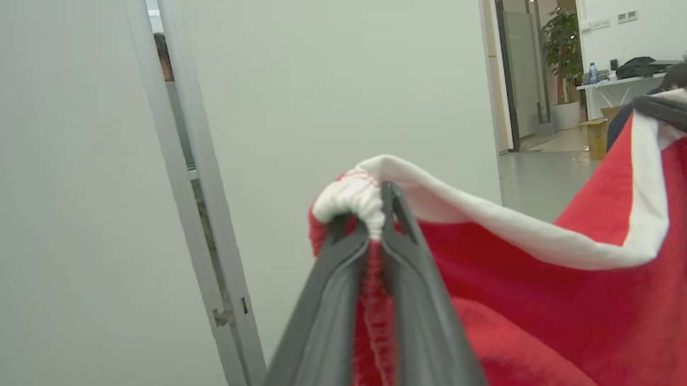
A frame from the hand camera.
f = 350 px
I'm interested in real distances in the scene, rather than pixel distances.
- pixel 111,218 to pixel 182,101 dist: 8.9 inches
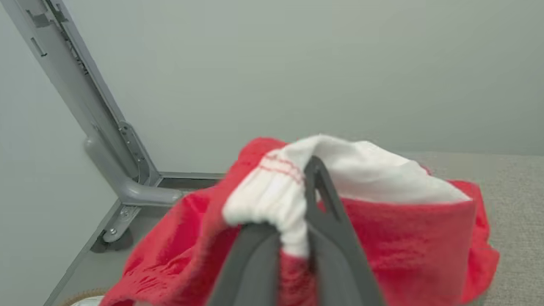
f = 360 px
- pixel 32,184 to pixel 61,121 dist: 5.1 inches
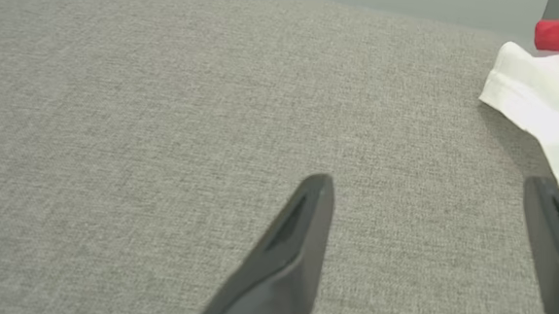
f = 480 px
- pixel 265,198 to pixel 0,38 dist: 7.5 inches
